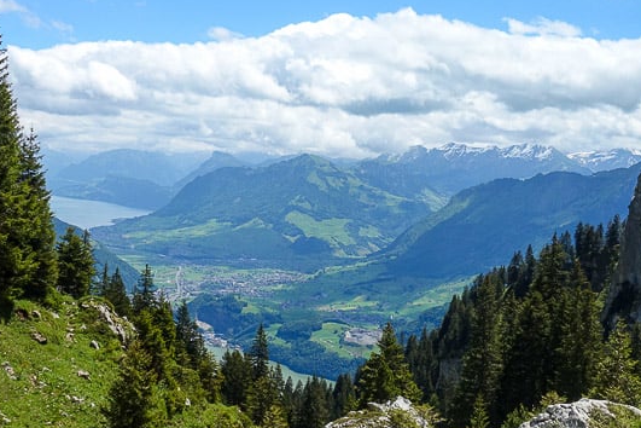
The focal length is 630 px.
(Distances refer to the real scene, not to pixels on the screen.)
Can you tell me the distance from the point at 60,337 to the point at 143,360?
704cm

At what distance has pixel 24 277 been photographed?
35681mm

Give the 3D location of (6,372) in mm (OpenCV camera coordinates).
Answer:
(-14988, 7484, 30120)

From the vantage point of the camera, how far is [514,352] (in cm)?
6788

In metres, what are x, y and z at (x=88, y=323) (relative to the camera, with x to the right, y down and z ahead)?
(-15.85, 7.34, 43.03)

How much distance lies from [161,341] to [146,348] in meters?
1.83

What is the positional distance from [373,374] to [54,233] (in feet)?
114

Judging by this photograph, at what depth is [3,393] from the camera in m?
28.4

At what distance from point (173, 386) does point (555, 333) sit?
1533 inches

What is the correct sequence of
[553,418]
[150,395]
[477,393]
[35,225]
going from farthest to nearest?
1. [477,393]
2. [35,225]
3. [150,395]
4. [553,418]

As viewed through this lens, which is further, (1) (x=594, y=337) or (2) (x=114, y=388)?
(1) (x=594, y=337)

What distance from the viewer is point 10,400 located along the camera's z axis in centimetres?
2833

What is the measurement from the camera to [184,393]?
1796 inches

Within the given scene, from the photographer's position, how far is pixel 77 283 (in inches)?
2000

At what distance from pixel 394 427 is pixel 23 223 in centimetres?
2389

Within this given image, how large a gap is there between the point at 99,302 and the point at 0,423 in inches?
875

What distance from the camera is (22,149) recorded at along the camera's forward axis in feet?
141

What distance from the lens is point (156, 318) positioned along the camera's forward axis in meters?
64.9

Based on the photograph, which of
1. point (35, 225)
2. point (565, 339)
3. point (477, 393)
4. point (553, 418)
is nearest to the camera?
point (553, 418)

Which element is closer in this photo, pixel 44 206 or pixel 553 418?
pixel 553 418

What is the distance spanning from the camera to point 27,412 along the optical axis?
28.4m

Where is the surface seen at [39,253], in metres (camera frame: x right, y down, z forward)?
(-18.20, 2.46, 40.28)

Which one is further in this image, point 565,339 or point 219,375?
point 219,375
